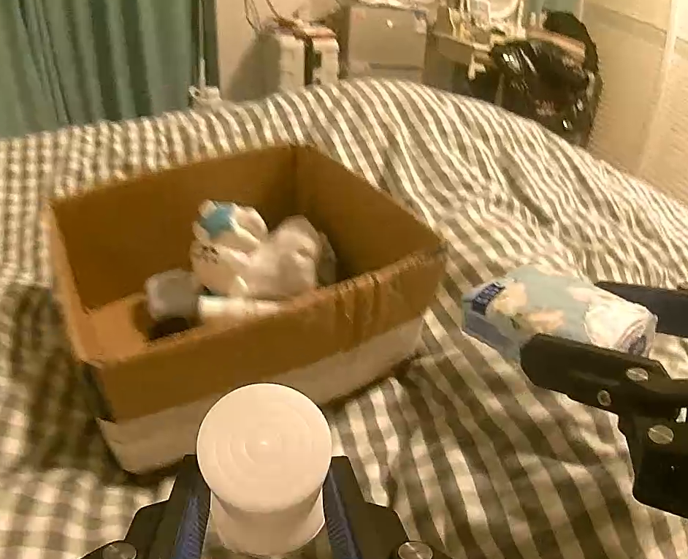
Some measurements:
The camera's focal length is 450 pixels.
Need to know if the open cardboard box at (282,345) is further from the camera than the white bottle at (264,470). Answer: yes
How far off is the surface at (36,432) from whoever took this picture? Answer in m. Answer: 0.187
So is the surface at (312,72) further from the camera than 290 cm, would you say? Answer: no
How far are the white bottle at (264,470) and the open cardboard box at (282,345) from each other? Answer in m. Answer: 0.123
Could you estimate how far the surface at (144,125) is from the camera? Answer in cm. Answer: 48.0
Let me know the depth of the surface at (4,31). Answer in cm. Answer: 125.9
